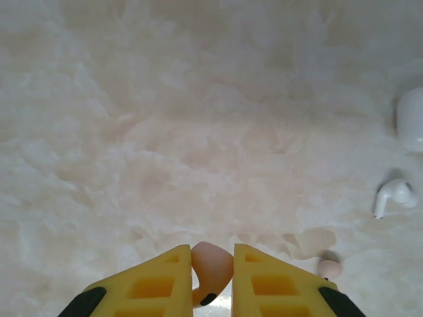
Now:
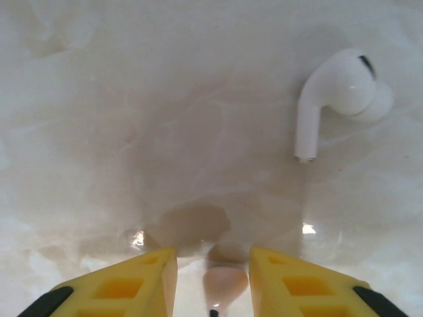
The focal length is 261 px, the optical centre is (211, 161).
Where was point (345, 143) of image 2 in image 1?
[396, 215]
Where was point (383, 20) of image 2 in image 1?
[415, 170]
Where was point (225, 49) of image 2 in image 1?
[350, 168]
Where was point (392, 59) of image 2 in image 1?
[419, 185]
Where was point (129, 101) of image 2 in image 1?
[305, 178]
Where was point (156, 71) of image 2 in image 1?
[320, 170]
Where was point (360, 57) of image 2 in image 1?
[405, 183]
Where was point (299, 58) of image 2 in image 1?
[379, 177]
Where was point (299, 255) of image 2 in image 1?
[368, 265]
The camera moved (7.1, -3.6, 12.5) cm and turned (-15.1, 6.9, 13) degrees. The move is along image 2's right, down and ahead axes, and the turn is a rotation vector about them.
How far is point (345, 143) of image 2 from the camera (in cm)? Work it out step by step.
Match in image 1: (396, 215)
Lens distortion: small
Without the rotation = (396, 215) rotated by (15.1, -6.9, -13) degrees = (352, 108)
Disparity in y = 108 - 143 = -35 px
Pixels from centre = 108 - 161 = -53 px
Depth = (focal length * move down - pixels from centre * move ahead) / disparity = (261 * (-3.6) - (-53) * 12.5) / (-35) = (-939.6 - (-662.5)) / (-35) = -277.1 / (-35) = 7.9 cm
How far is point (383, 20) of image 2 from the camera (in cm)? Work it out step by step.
Match in image 1: (415, 170)
Lens distortion: small
Without the rotation = (415, 170) rotated by (15.1, -6.9, -13) degrees = (366, 61)
Disparity in y = 61 - 20 = 41 px
Pixels from centre = 61 - 161 = -100 px
Depth = (focal length * move down - pixels from centre * move ahead) / disparity = (261 * (-3.6) - (-100) * 12.5) / 41 = (-939.6 - (-1250)) / 41 = 310.4 / 41 = 7.6 cm
